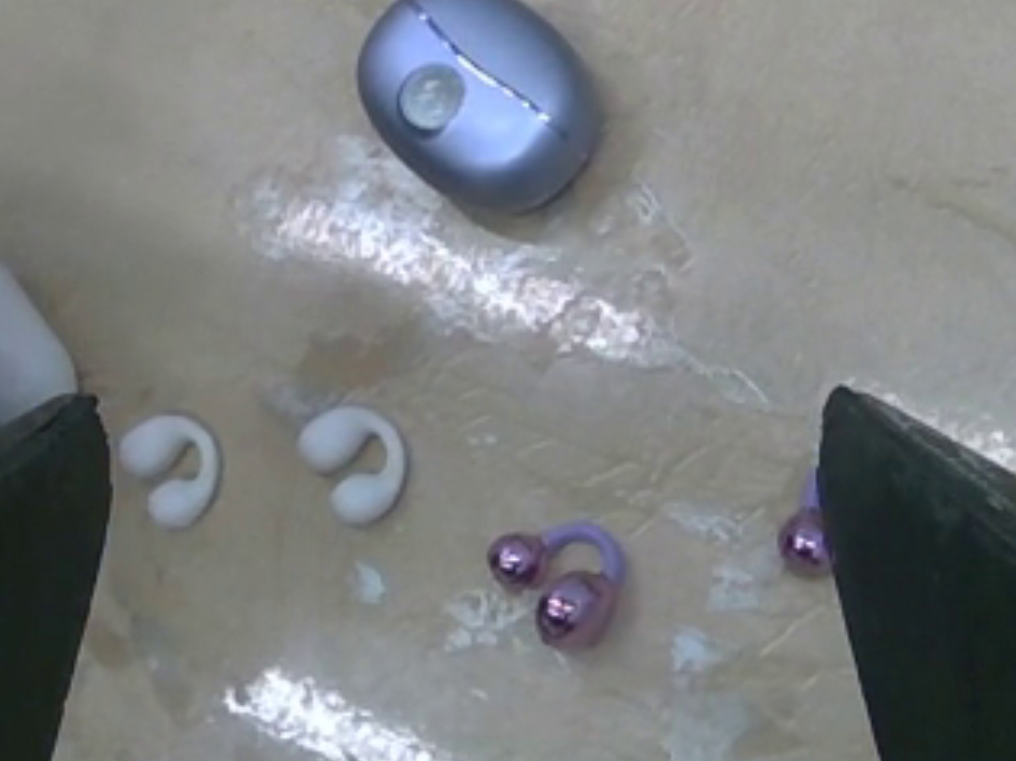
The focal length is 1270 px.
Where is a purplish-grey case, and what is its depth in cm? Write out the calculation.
Pixel: (478, 95)
Edges: (391, 9), (569, 187)
Span in pixels = sqrt((569 - 391)^2 + (187 - 9)^2) = 252 px
Physical span: about 6.2 cm
Distance from the camera = focal length * physical span / span in pixels = 1270 * 6.2 / 252 = 31.2 cm
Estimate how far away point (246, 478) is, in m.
0.32
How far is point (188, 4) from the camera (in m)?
0.36
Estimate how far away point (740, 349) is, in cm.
28.5
